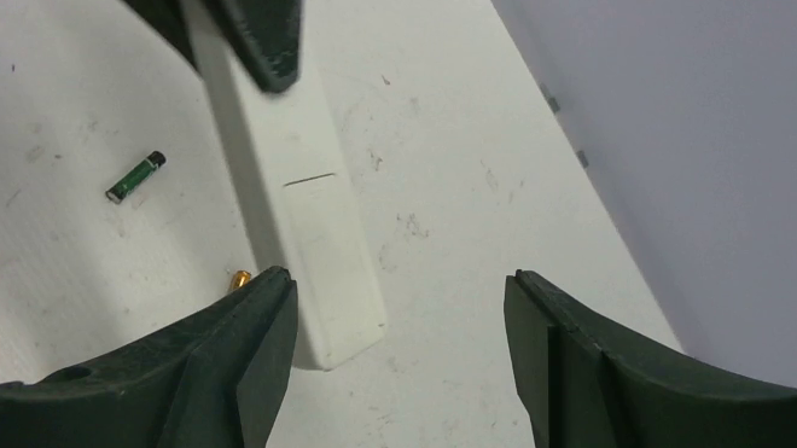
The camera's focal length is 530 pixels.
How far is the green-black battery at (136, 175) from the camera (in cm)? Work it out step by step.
True size ≈ 4.3 cm
Edge pixels: (110, 199), (162, 154)
Size in pixels = √((162 - 110)² + (199 - 154)²) = 69 px
Depth = focal length · true size / size in pixels = 530 · 4.3 / 69 = 33.0 cm
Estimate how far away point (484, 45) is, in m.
0.677
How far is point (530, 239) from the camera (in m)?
0.595
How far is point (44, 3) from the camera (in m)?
0.335
